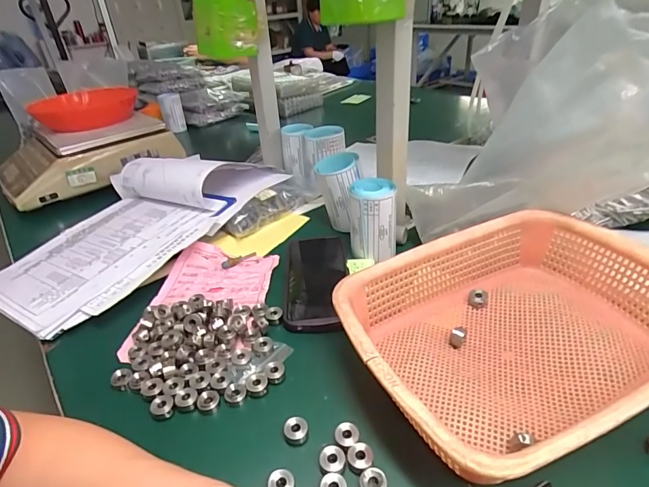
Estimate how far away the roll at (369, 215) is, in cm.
52.7
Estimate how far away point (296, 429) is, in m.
0.322
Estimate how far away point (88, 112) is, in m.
0.861
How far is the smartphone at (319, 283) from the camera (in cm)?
50.4
